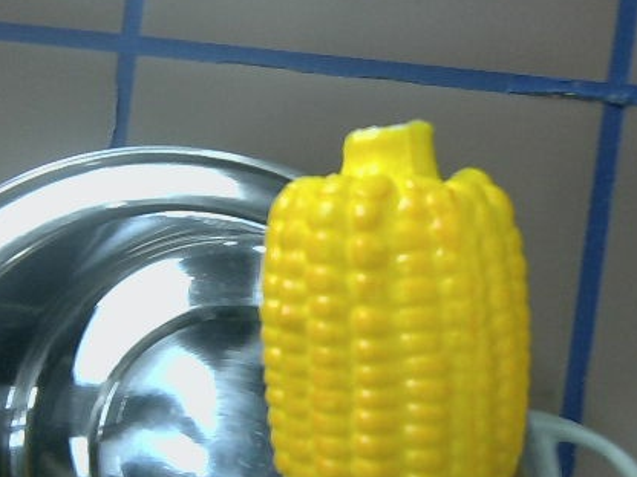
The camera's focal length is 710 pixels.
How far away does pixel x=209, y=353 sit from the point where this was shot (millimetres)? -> About 320 mm.
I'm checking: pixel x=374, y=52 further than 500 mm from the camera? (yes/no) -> no
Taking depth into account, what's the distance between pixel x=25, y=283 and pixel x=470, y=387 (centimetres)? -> I get 19.6 cm.
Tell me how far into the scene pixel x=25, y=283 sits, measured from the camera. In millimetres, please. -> About 261 mm from the camera.
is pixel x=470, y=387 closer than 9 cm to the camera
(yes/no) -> no
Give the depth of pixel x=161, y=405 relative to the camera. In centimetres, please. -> 32.3 cm, roughly.
